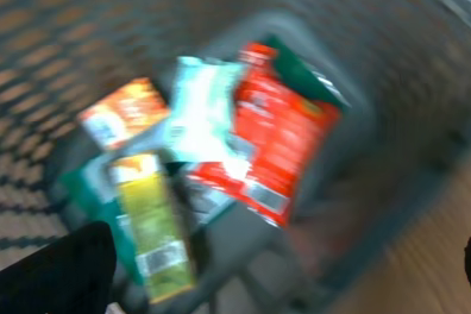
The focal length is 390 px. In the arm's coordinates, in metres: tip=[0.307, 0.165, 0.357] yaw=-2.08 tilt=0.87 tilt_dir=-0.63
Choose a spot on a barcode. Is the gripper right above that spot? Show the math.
Barcode: pixel (168, 256)
Where the gripper would land: (240, 265)
Gap right in the image ≈ -0.066 m
Gap up in the image ≈ 0.005 m
Image right, in the arm's axes = (cos(yaw), sin(yaw)) = (cos(-2.08), sin(-2.08)) = (-0.487, -0.873)
Image up, in the arm's axes = (-sin(yaw), cos(yaw)) = (0.873, -0.487)
Move = gap right × image right + gap up × image up = -0.066 × (-0.487, -0.873) + 0.005 × (0.873, -0.487) = (0.037, 0.055) m
New position = tip + move = (0.307, 0.165) + (0.037, 0.055) = (0.344, 0.220) m
Distance to move = √(0.037² + 0.055²) = 0.066 m
Lined up (within 0.02 m)? 0.066 ≥ 0.02, so no
